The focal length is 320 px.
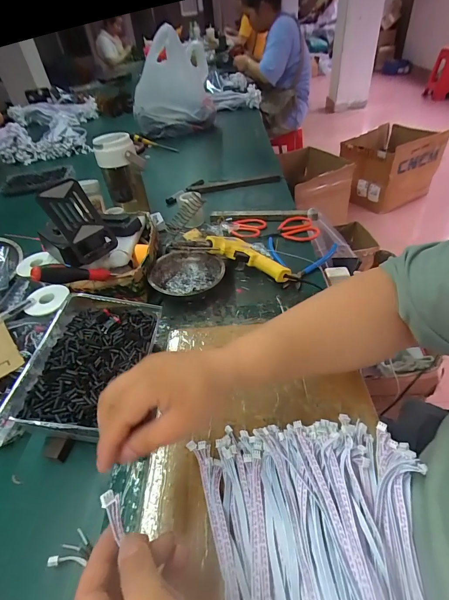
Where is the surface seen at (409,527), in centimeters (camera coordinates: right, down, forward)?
(16.2, 19.9, 28.4)

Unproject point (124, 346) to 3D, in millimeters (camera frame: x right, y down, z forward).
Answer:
(-129, 60, 417)

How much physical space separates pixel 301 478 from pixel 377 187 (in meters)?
2.014

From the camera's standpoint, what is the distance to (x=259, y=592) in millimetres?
261

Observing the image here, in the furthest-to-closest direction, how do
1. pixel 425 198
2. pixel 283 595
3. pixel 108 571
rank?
pixel 425 198 > pixel 283 595 > pixel 108 571

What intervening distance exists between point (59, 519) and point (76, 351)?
0.177 metres

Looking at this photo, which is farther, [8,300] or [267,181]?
[267,181]

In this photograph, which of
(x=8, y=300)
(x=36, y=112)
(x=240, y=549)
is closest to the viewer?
(x=240, y=549)

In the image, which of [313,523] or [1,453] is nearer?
[313,523]

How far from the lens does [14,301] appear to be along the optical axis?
0.548 metres

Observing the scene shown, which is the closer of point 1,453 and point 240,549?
point 240,549

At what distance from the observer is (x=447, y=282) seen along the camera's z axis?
292 millimetres

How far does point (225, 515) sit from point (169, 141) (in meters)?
1.246

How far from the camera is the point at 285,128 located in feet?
6.126

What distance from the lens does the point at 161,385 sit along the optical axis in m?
0.253

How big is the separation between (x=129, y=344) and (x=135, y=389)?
171 mm

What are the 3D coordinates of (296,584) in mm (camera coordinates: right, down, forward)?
(58, 229, 262)

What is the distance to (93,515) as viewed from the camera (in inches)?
12.74

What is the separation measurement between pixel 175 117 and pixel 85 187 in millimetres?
675

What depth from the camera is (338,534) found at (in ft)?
0.900

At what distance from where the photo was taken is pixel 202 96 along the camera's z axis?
116.0 cm

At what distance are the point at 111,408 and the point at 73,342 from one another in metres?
0.186

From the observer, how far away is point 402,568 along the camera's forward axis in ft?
0.869
